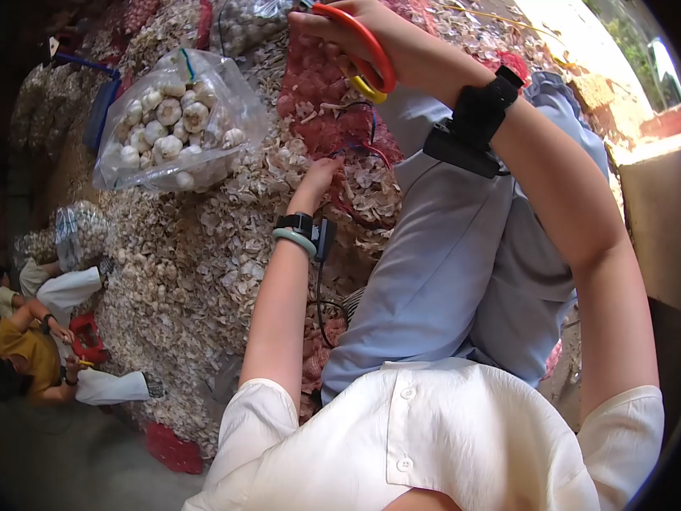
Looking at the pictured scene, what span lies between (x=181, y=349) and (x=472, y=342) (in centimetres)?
103.9

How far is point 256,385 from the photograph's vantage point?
251 mm

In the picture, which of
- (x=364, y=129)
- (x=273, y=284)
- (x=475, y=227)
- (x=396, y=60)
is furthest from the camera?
(x=364, y=129)

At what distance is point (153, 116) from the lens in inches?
14.58

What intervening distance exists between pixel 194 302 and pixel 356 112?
0.83m

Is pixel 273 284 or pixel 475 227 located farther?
pixel 273 284

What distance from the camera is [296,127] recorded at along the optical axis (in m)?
0.60

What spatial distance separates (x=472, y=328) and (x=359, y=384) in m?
0.20

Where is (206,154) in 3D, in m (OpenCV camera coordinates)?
(-0.225, -0.173, 0.381)

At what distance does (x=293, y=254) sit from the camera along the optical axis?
38.0 centimetres

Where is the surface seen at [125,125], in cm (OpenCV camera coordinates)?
(-45.9, -28.3, 37.3)

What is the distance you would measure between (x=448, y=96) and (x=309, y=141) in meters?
0.50

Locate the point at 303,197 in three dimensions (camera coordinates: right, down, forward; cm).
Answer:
(-5.8, -9.2, 41.0)

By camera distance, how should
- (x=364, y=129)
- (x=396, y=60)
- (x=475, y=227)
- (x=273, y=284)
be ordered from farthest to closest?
(x=364, y=129) → (x=273, y=284) → (x=475, y=227) → (x=396, y=60)

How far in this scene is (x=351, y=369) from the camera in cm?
32.9

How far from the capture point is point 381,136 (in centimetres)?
54.2

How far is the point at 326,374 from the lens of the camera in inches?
14.19

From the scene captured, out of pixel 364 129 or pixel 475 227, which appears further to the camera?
pixel 364 129

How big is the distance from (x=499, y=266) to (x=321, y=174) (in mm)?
310

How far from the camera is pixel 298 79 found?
54.0 centimetres

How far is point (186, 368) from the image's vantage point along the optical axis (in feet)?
2.93

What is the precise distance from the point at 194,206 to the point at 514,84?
0.86 metres
